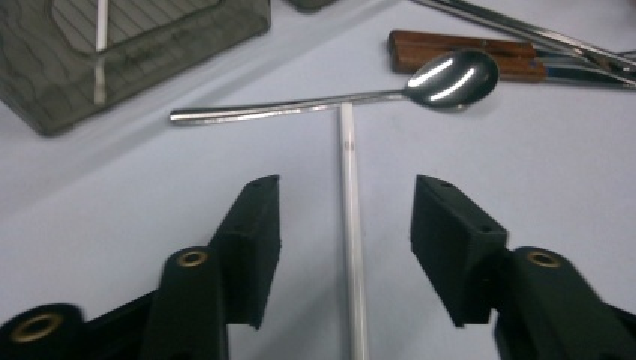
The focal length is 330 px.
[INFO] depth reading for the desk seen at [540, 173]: 6.8 inches.
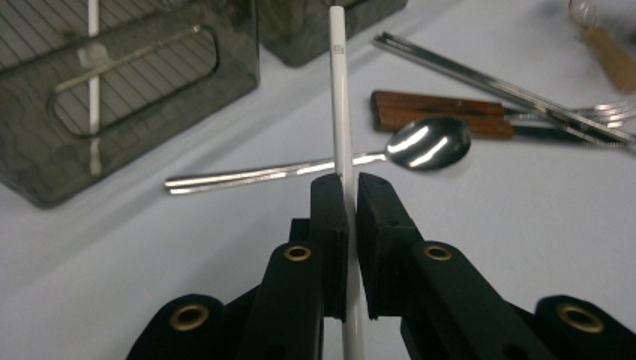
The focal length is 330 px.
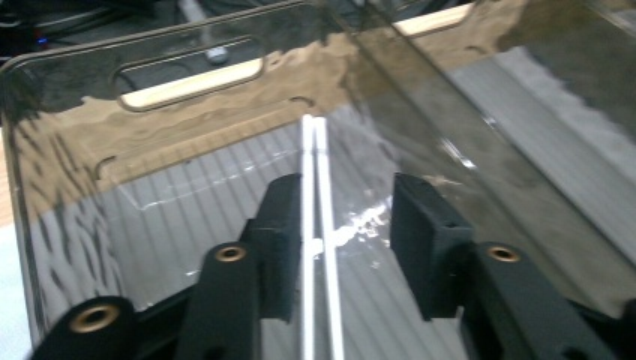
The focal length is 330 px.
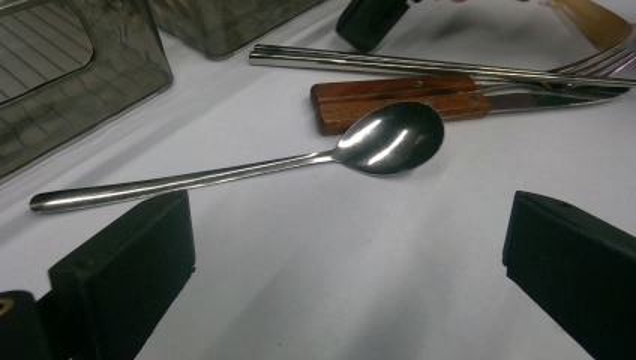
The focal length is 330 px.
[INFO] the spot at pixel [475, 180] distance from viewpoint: 6.3 inches.
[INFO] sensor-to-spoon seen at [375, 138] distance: 6.3 inches.
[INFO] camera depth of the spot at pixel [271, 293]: 4.8 inches.
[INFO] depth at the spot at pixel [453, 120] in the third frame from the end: 8.1 inches.
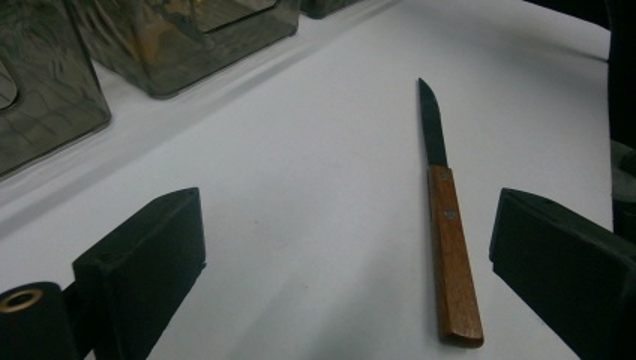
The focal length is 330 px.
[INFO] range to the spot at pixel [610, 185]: 8.6 inches.
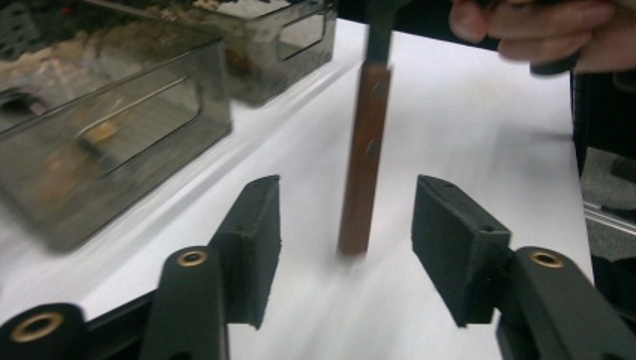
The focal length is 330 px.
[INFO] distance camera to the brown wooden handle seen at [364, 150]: 5.8 inches.
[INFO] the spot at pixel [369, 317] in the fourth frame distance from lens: 4.7 inches.
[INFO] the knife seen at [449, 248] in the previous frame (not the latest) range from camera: 6.0 inches.
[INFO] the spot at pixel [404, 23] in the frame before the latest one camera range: 13.5 inches.
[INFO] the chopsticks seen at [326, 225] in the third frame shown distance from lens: 7.5 inches.
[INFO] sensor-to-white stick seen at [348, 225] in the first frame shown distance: 5.8 inches.
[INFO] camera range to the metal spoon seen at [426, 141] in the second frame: 8.1 inches.
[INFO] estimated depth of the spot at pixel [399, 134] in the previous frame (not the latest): 8.6 inches.
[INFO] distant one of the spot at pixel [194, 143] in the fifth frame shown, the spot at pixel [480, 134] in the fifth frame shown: The spot at pixel [480, 134] in the fifth frame shown.
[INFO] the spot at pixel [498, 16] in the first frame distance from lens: 9.6 inches.
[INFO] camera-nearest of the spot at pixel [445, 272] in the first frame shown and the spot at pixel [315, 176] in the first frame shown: The spot at pixel [445, 272] in the first frame shown.
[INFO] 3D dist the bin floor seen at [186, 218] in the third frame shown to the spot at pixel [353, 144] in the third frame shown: 4.4 inches.
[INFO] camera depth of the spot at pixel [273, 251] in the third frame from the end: 5.2 inches.
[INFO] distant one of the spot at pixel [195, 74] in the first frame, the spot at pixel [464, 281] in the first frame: The spot at pixel [195, 74] in the first frame.
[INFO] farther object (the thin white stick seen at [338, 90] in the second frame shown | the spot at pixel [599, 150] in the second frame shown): The spot at pixel [599, 150] in the second frame shown.
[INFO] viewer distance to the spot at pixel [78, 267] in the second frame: 6.1 inches.
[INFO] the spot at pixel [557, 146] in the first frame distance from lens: 7.3 inches.
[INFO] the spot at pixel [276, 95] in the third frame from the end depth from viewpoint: 7.5 inches.
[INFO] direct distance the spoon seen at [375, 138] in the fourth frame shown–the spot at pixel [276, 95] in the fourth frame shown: 2.6 inches.
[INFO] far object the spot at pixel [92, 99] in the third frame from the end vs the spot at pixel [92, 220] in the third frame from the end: The spot at pixel [92, 99] in the third frame from the end.
